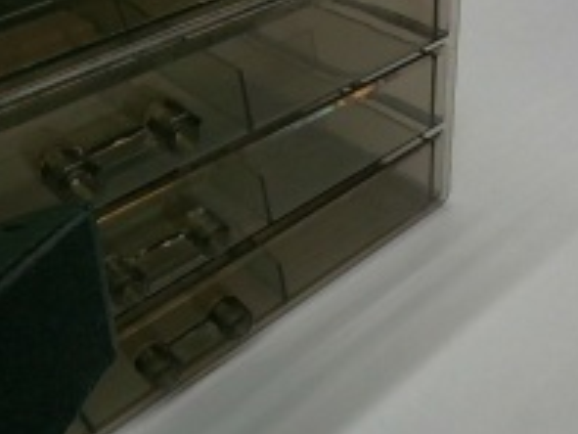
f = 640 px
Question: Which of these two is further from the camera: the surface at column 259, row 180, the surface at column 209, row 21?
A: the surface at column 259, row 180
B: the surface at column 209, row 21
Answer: A

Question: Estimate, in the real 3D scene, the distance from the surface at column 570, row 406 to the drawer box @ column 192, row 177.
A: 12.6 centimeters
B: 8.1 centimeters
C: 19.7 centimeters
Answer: A

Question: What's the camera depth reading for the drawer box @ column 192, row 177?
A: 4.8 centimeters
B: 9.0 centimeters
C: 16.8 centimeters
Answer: C

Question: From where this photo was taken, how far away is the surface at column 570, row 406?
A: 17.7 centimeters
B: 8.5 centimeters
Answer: A

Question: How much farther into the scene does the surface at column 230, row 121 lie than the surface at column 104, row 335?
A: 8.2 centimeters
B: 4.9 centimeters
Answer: A

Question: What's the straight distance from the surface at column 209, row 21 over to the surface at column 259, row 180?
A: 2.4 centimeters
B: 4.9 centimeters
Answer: B

